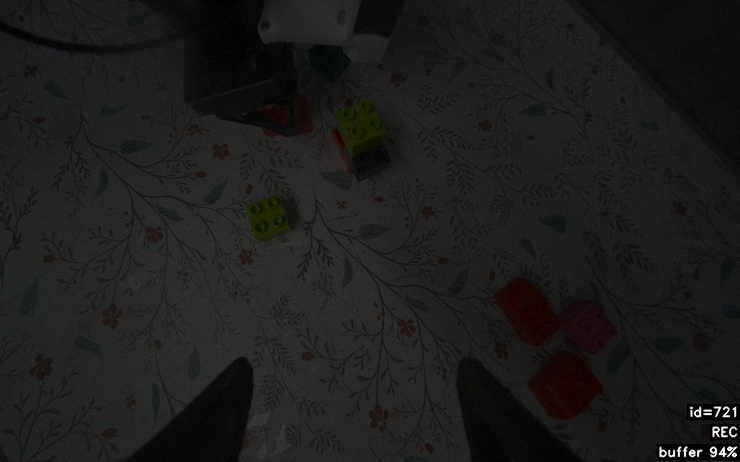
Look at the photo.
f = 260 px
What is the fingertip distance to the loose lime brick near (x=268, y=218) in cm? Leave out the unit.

17.1

